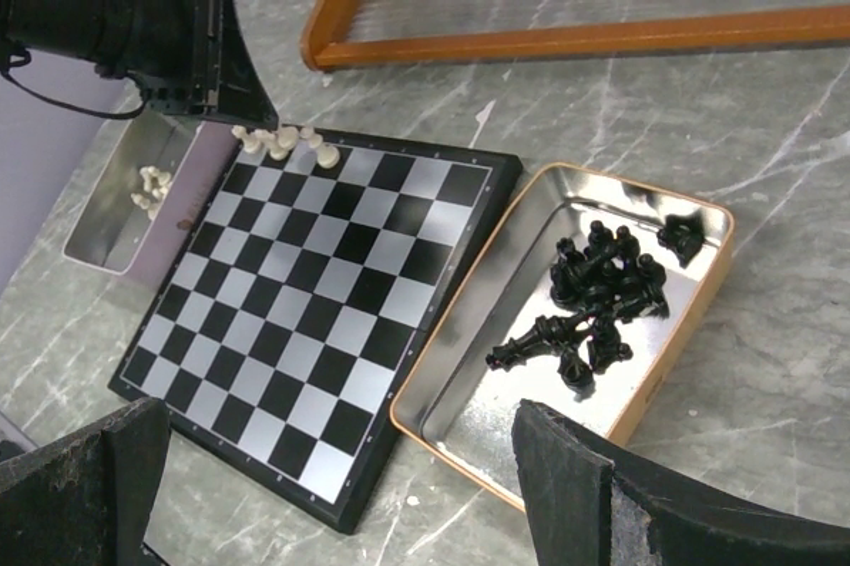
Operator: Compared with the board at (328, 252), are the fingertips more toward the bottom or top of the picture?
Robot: bottom
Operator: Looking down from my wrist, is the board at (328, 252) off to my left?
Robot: yes
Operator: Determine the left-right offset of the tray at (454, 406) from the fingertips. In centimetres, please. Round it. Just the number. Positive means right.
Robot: 7
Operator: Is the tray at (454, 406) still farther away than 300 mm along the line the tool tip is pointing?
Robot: no
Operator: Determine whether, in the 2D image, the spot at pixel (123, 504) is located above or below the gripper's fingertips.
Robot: below
